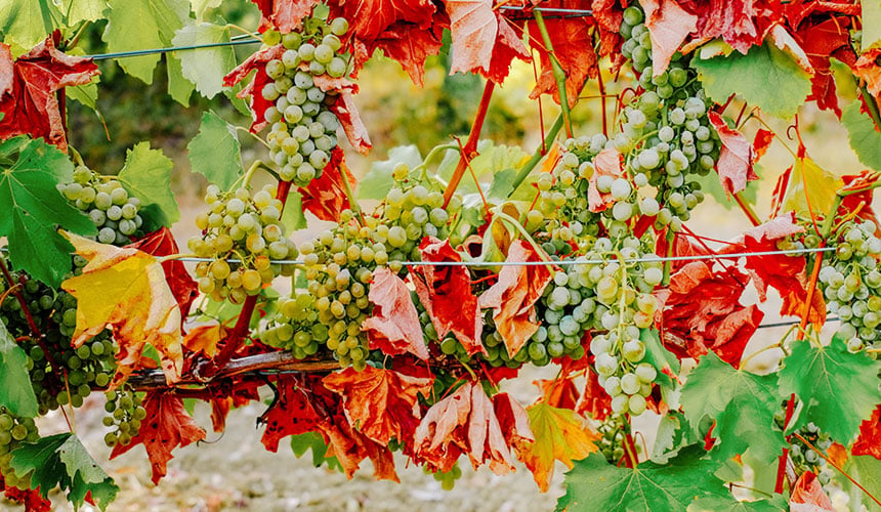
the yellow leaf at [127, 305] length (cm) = 15.4
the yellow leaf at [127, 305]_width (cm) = 9.1
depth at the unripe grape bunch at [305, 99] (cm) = 100.6
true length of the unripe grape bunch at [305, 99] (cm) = 13.7
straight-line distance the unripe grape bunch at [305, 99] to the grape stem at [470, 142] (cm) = 18.1
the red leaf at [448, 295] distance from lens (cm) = 105.3
